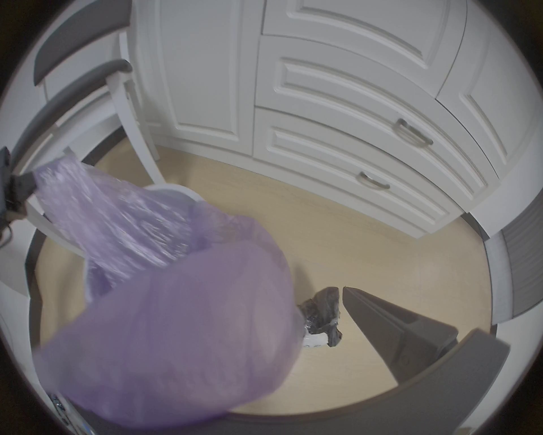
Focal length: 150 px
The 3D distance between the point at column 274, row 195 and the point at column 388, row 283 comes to 50.7 centimetres.
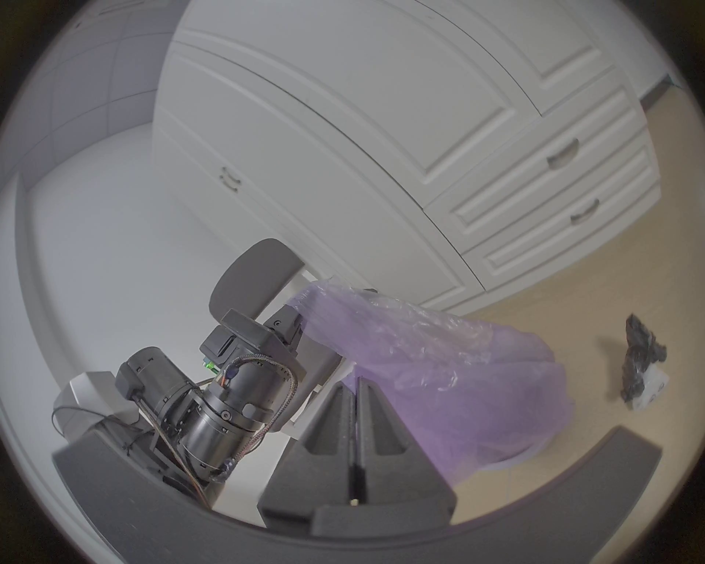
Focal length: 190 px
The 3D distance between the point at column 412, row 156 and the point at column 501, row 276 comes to 45.7 centimetres.
